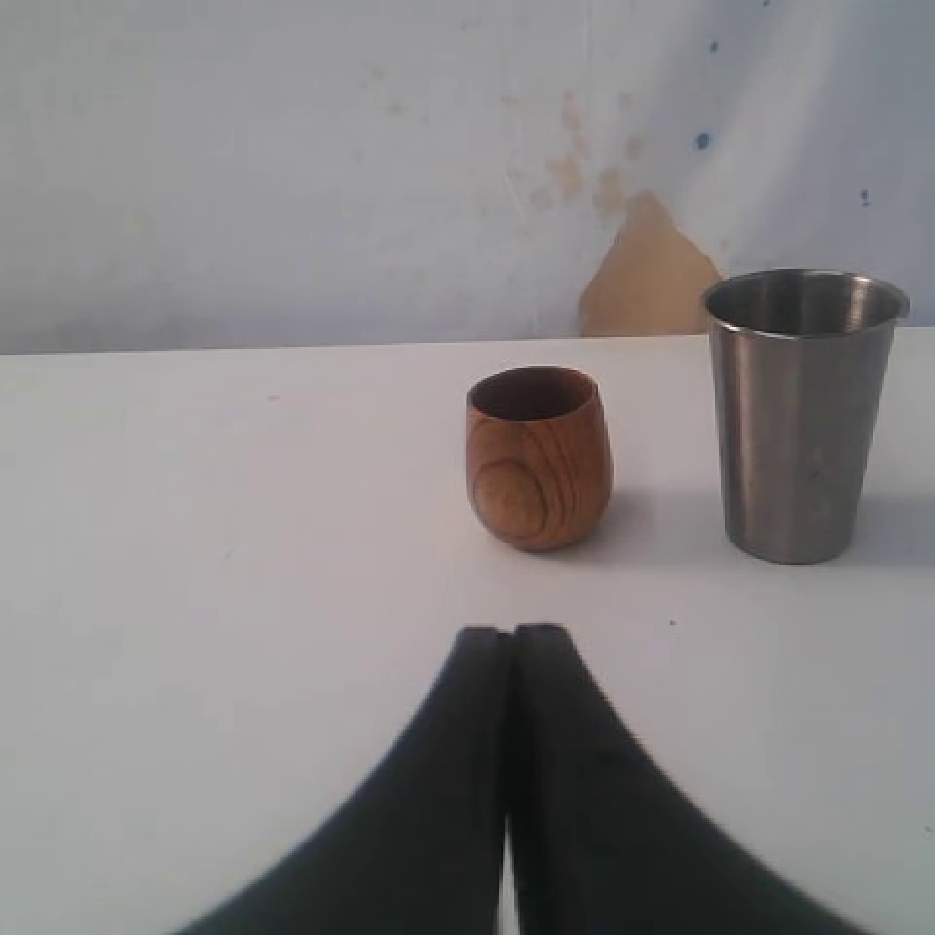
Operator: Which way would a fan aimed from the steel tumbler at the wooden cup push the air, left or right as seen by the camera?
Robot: left
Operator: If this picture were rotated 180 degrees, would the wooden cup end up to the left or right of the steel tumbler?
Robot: right
